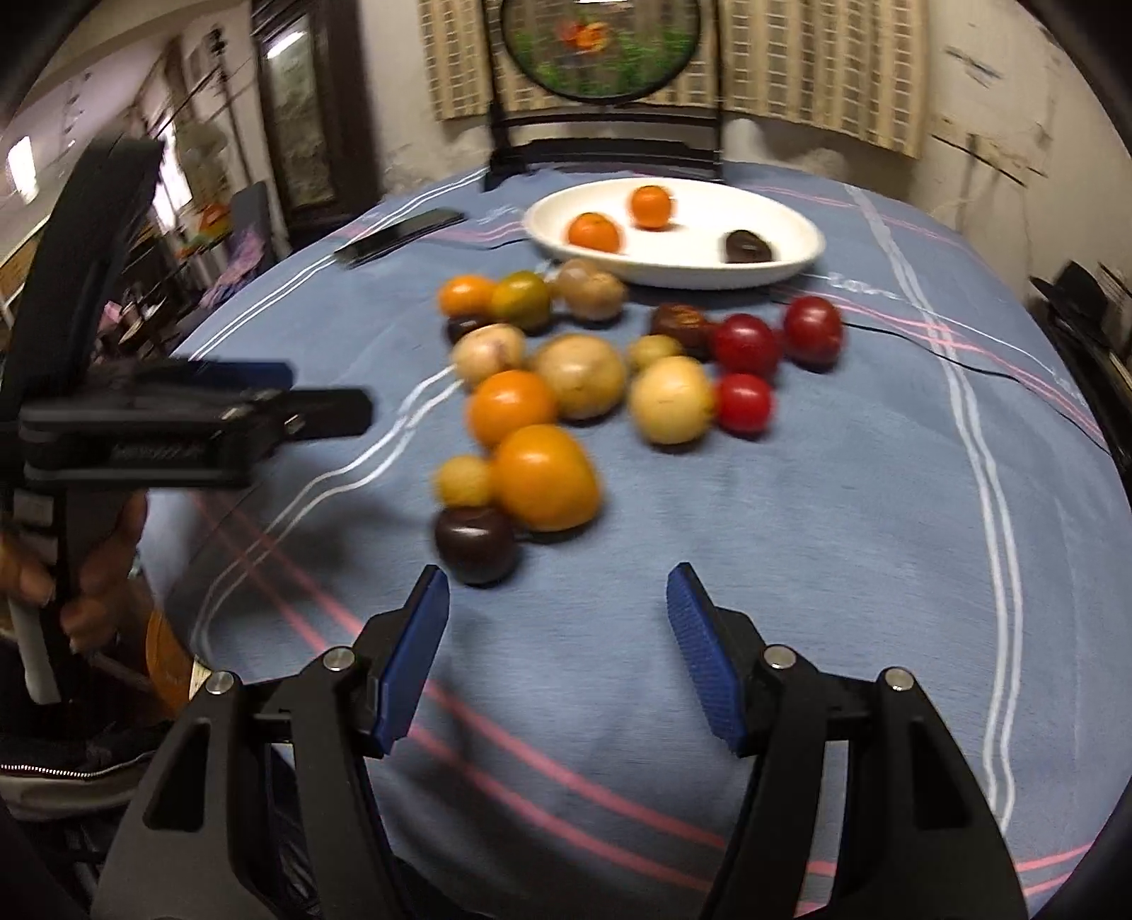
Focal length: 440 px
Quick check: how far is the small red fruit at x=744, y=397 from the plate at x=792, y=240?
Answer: 9.5in
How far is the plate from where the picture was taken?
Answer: 12.0in
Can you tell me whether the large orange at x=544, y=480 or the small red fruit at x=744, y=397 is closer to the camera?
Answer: The large orange
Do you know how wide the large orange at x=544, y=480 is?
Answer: 1.4in
